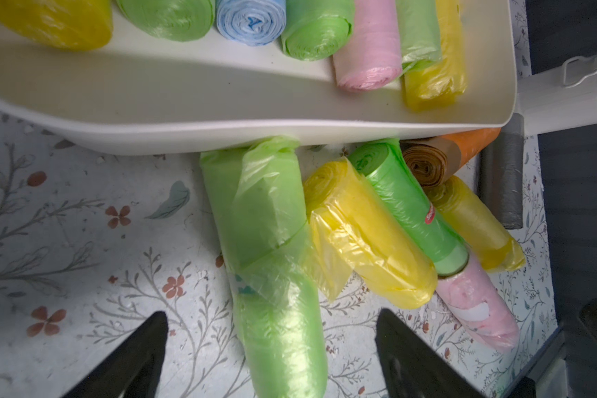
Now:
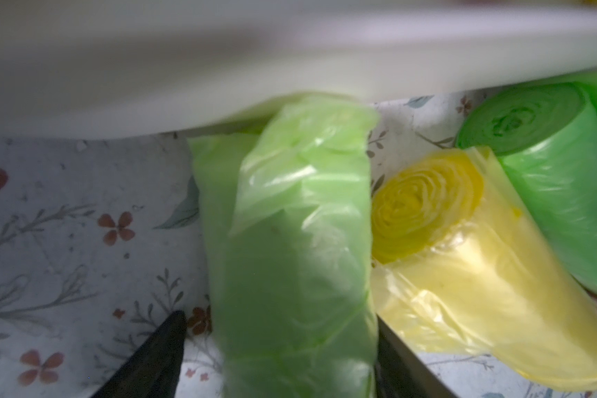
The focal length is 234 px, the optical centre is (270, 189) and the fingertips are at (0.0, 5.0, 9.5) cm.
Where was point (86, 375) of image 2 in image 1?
[81, 329]
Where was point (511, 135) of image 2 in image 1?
[364, 168]
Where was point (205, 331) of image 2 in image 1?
[175, 296]
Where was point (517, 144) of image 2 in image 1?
[366, 173]
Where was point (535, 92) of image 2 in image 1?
[373, 147]
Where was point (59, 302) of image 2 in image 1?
[68, 268]
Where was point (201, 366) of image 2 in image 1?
[171, 323]
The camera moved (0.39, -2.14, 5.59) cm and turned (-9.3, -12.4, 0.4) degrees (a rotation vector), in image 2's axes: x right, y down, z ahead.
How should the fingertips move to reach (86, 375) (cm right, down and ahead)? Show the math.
Same point in image 1: (81, 329)
Lens distortion: small
With the camera's turn undone = (81, 329) rotated by (9.3, 12.4, -0.4) degrees = (163, 269)
Parallax in y = 269 - 375 = -106 px
Pixels from centre = 269 - 189 = 80 px
Depth = (focal length · move down - pixels from centre · move ahead) / parallax = (234 · (-2.14) - 80 · 5.59) / (-106) = (-500.76 - 447.2) / (-106) = -947.96 / (-106) = 8.9 cm
Right of the camera ≈ -7.1 cm
Down from the camera ≈ 6.7 cm
Offset = (right, down, depth) - fingertips = (-7.1, 6.7, 8.9) - (0.0, 5.0, 9.5) = (-7.1, 1.7, -0.6) cm
Is that point where the fingertips would close? no
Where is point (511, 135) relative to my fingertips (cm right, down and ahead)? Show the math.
Same point in image 1: (364, 168)
Lens distortion: small
With the camera's turn undone = (364, 168) rotated by (9.3, 12.4, -0.4) degrees = (434, 122)
Parallax in x = 434 - 511 = -77 px
Pixels from centre = 434 - 270 = 164 px
Depth = (focal length · move right - pixels from centre · move ahead) / parallax = (234 · 0.39 - 164 · 5.59) / (-77) = (91.26 - 916.76) / (-77) = -825.5 / (-77) = 10.7 cm
Right of the camera ≈ 11.1 cm
Down from the camera ≈ -2.3 cm
Offset = (right, down, depth) - fingertips = (11.1, -2.3, 10.7) - (0.0, 5.0, 9.5) = (11.1, -7.3, 1.2) cm
Is that point where the fingertips would close? no
